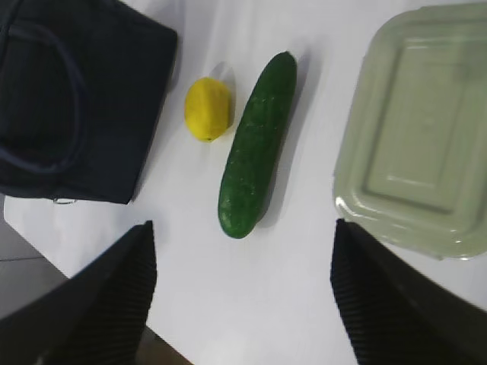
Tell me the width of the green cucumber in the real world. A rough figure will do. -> 42mm
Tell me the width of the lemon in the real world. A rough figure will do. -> 47mm
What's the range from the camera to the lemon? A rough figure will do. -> 380mm
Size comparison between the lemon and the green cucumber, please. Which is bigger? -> The green cucumber
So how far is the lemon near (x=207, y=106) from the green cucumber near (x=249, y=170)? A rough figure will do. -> 89mm
